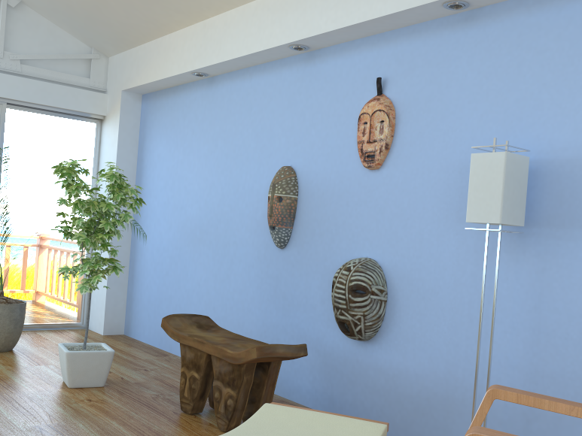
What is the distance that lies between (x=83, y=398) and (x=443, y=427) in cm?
204

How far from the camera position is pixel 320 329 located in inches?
157

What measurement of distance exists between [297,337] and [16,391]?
1683mm

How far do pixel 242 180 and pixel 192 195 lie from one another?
702 mm

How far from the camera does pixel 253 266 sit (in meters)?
4.56

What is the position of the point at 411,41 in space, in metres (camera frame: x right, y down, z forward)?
(0.64, -0.94, 3.58)

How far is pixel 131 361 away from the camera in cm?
492

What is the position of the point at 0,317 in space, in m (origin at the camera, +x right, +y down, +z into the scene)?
(-2.11, 0.72, 4.83)

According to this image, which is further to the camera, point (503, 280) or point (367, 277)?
point (367, 277)

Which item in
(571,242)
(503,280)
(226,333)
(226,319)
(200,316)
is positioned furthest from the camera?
(226,319)

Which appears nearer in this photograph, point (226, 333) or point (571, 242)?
point (571, 242)

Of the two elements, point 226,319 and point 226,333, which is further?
point 226,319

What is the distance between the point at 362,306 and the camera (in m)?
3.54

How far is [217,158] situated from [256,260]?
3.05 ft

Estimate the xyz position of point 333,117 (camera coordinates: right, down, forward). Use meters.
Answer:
(0.25, -0.60, 4.03)

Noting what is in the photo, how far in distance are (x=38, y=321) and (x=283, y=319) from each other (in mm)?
2854

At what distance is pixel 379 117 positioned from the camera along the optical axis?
12.0ft

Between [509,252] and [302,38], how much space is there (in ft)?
5.97

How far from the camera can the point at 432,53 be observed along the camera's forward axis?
3.46 metres

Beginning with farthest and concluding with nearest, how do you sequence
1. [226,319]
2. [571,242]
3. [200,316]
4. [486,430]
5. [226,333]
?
[226,319]
[200,316]
[226,333]
[571,242]
[486,430]

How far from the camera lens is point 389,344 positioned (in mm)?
3533

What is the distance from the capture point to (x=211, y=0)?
15.2ft

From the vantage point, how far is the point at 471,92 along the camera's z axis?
10.7ft
